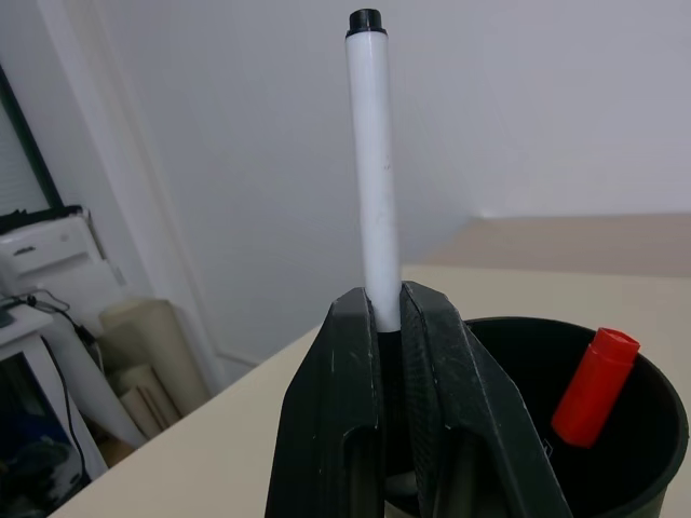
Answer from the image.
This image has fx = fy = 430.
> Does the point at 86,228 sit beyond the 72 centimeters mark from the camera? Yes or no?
yes
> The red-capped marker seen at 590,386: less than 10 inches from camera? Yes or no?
yes
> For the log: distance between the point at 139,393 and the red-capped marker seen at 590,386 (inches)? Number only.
49.7
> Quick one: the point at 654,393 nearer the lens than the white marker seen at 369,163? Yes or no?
no
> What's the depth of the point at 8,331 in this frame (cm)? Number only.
92.9
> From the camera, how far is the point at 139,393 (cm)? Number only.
117.7
